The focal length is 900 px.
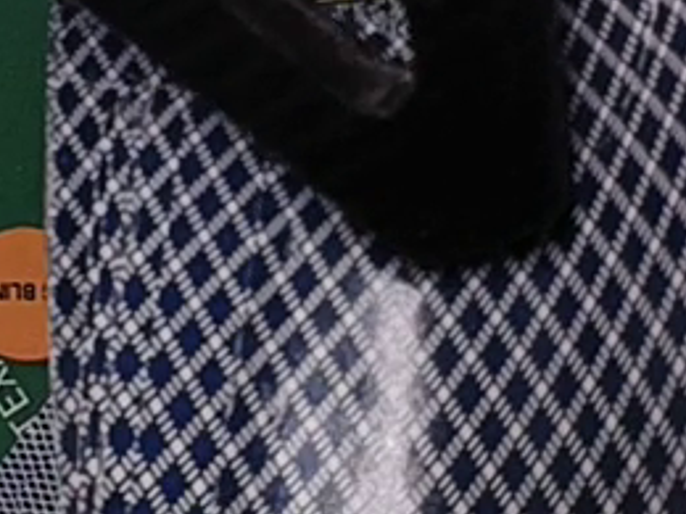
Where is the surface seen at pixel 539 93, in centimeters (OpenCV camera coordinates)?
(1.4, -1.2, 6.3)

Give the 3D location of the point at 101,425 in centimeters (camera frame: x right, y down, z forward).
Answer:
(-1.8, 1.3, 6.6)

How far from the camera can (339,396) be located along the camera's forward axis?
2.55 inches

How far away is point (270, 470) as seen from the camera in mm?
64

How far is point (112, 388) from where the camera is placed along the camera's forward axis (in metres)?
0.067

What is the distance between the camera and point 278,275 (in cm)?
6.8

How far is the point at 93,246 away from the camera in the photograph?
0.070m

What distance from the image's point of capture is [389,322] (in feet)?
0.216

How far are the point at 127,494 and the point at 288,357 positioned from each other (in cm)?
1.6

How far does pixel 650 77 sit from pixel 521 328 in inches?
0.92

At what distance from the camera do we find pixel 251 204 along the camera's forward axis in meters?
0.070

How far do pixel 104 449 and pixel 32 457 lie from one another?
0.237 meters

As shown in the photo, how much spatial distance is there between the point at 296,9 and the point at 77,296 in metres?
0.028

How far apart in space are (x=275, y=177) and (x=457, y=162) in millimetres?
15

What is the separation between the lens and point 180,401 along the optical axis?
0.066 metres

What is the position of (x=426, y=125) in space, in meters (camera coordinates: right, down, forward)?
(0.006, -0.010, 0.066)

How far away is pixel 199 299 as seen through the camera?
0.224ft
